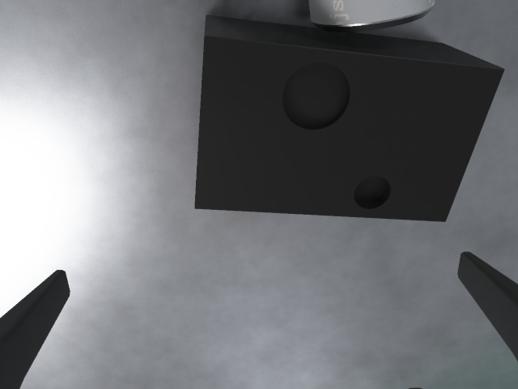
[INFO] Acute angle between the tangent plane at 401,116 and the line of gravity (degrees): 90
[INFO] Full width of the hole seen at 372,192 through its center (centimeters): 2.5
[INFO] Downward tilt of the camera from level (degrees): 60
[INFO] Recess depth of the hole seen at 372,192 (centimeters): 0.8
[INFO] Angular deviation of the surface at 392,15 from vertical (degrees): 87
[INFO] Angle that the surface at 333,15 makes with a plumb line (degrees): 38
